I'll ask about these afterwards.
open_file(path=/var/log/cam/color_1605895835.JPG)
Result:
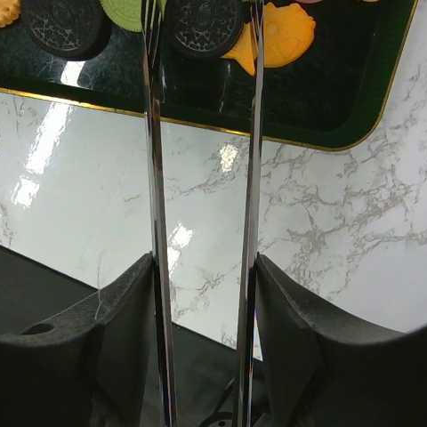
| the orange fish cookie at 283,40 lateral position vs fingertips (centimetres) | 4.8 right |
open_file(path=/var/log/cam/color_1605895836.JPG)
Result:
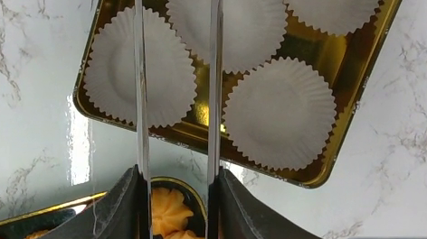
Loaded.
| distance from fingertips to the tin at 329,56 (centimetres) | 15.6 |
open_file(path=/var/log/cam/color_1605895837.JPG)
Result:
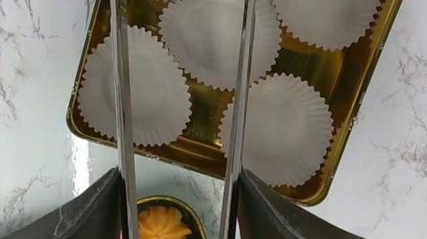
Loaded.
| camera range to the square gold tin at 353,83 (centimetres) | 22.1 |
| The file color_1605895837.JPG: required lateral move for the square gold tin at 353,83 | right |
